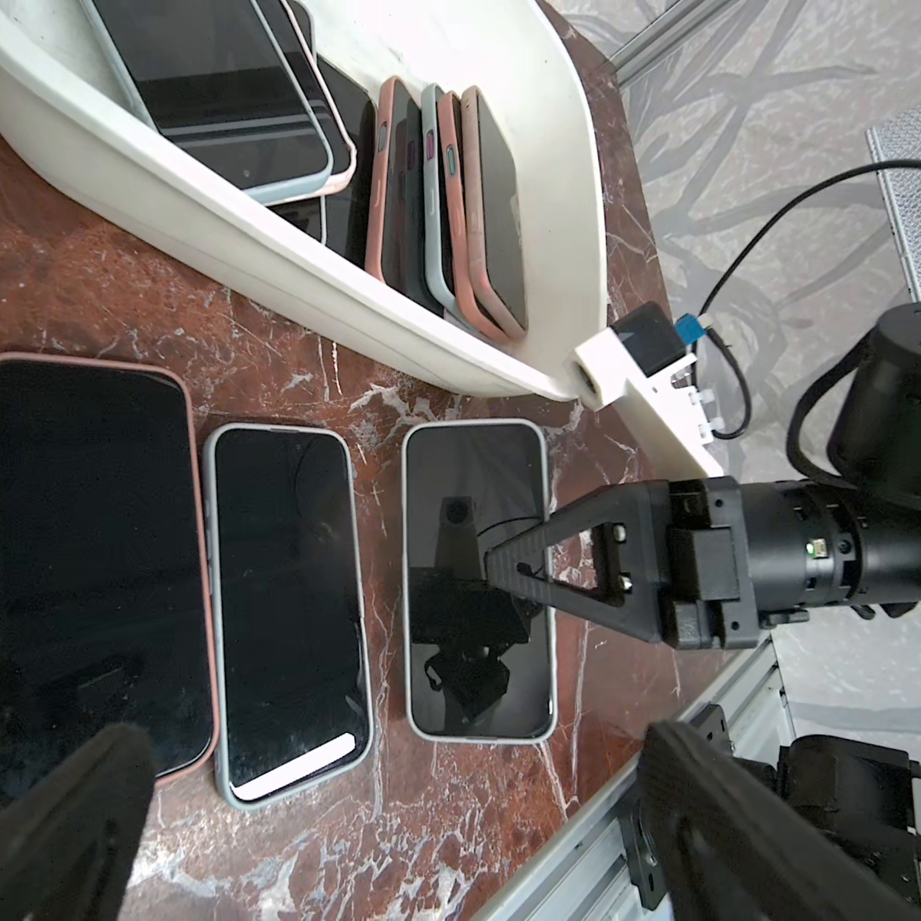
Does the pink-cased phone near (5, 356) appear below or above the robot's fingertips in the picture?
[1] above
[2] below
1
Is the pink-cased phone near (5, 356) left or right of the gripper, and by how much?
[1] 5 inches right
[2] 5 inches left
2
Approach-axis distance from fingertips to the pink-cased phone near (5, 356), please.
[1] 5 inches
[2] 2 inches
1
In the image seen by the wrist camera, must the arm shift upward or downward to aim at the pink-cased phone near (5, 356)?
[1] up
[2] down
1
